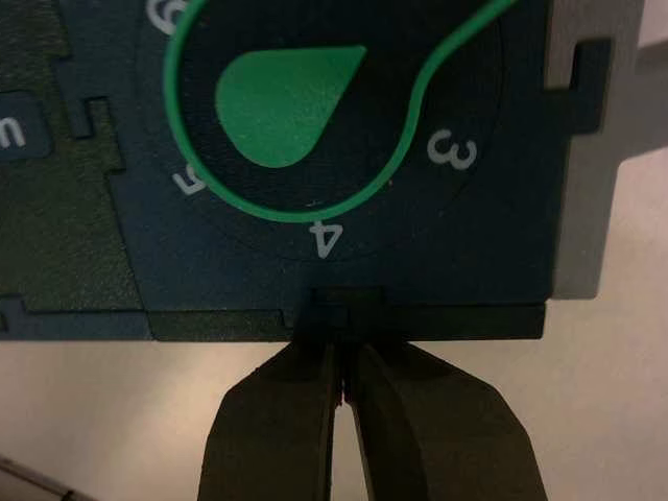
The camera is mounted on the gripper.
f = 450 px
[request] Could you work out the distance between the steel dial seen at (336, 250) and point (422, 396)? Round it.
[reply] Not in this picture
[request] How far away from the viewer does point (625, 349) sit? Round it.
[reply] Approximately 0.20m
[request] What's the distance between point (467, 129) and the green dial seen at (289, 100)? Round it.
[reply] Approximately 0.04m
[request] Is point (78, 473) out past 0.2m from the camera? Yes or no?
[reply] Yes
